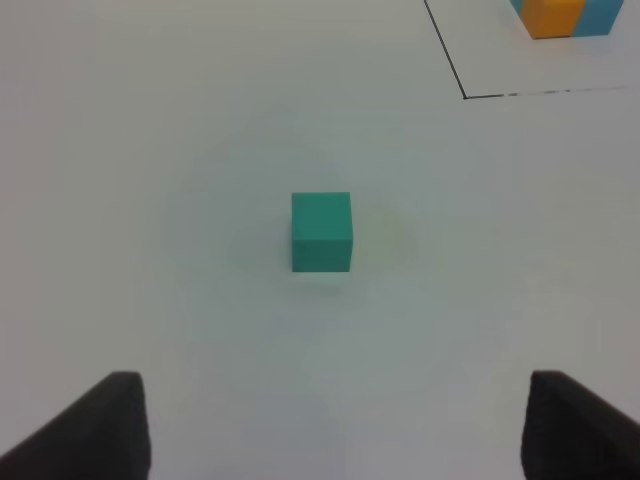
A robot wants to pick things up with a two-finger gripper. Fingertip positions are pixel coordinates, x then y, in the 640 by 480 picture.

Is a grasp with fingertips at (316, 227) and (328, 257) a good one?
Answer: No

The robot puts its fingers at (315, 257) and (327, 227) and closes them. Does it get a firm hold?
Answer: No

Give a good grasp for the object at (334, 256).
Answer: [[277, 242], [365, 241]]

